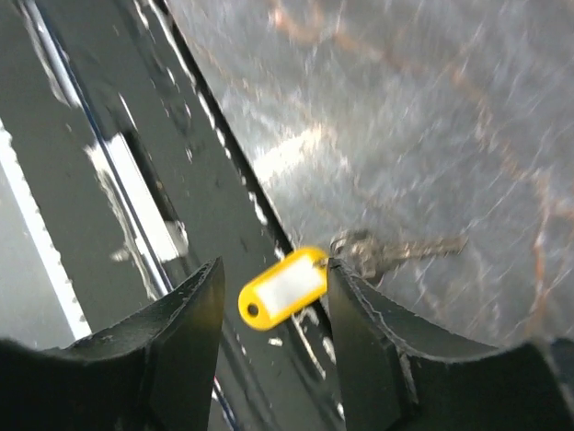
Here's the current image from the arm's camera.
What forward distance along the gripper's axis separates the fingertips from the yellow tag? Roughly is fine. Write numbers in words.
seven millimetres
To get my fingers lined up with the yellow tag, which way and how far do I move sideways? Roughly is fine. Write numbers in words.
right by seven millimetres
